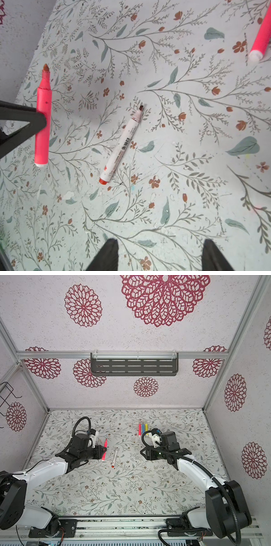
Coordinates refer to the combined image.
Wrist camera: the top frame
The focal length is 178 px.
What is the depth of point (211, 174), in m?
0.213
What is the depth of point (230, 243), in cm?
18.8
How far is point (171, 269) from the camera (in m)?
0.210
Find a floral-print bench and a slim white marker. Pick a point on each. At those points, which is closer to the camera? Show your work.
Floral-print bench: pixel (210, 186), depth ≈ 21.0 cm
Slim white marker: pixel (122, 147), depth ≈ 28.4 cm
Comparison: 21.0 < 28.4
Closer: floral-print bench
